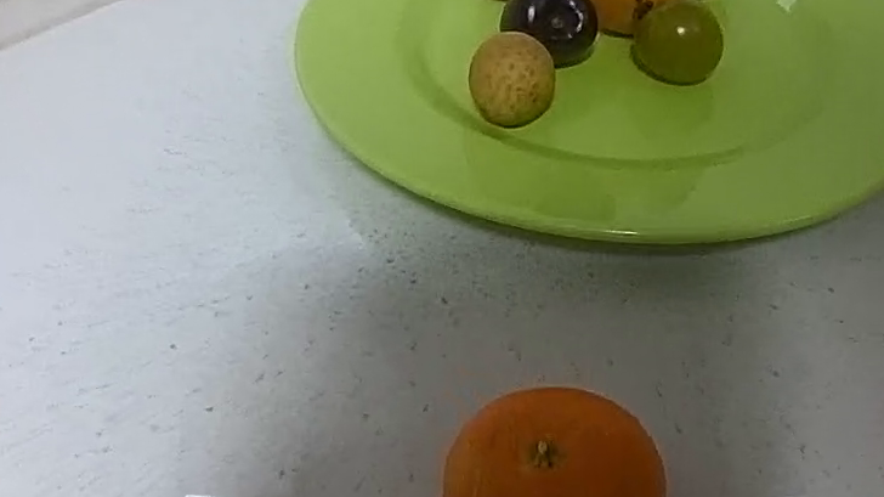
> When rendering a z-buffer whose values increase with distance from the camera, which has the larger value, the large orange at column 554, row 479 or the yellow-green fruit at column 514, row 78?
A. the large orange
B. the yellow-green fruit
B.
> If detections are sorted by top-left-origin y in ascending order, which comes first, the yellow-green fruit at column 514, row 78 or the large orange at column 554, row 479?
A. the yellow-green fruit
B. the large orange
A.
